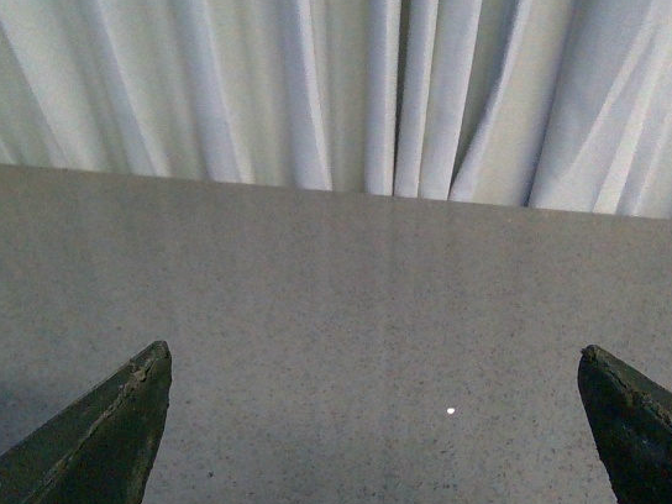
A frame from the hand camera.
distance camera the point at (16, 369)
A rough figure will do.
about 41cm
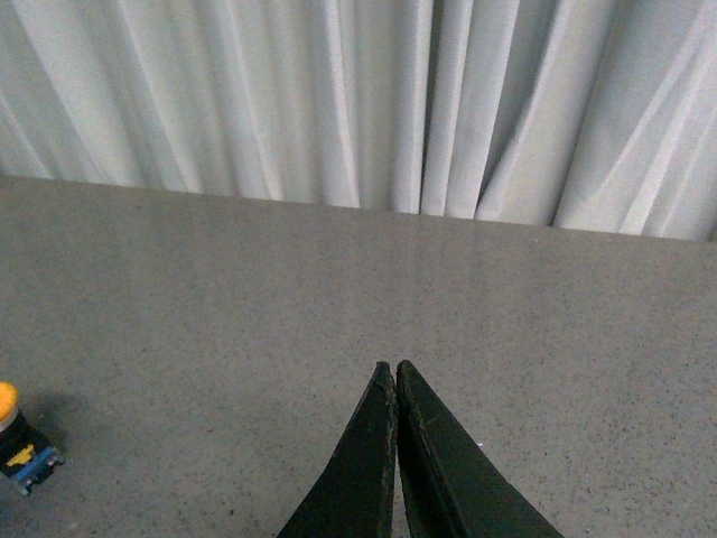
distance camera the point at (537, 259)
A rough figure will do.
about 52cm
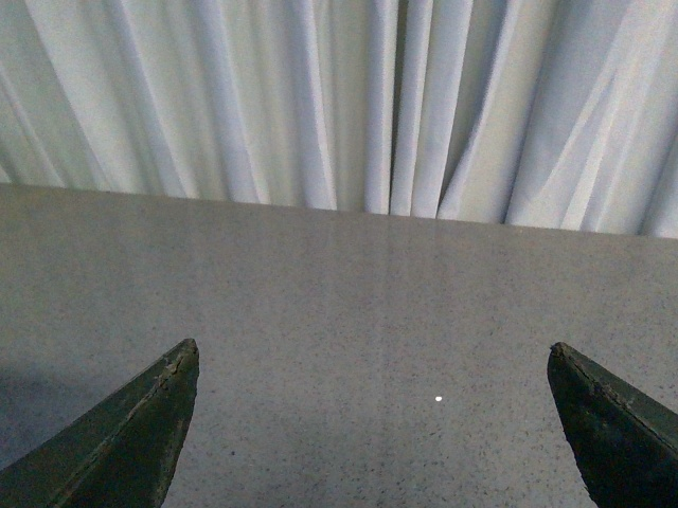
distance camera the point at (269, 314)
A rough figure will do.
about 47cm
